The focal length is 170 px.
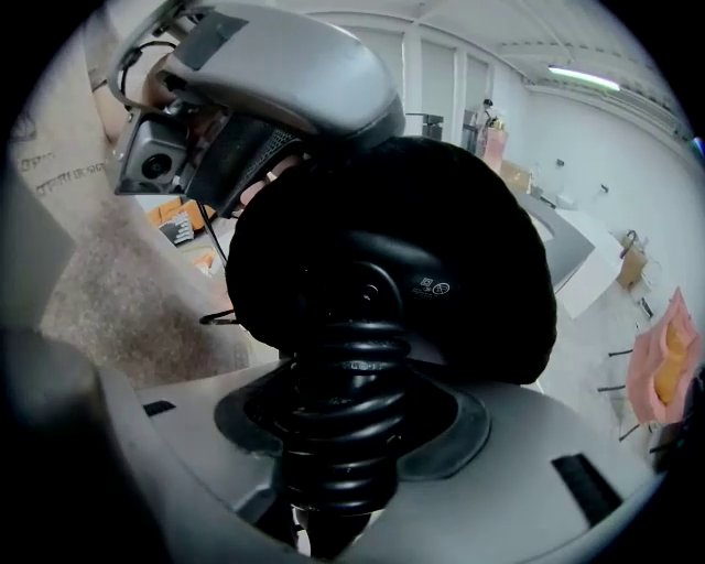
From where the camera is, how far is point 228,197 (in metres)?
0.070

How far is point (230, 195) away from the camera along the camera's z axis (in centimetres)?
6.9

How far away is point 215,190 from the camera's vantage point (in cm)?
6.9

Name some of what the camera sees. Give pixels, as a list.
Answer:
- dryer [346,370]
- black bag [497,219]
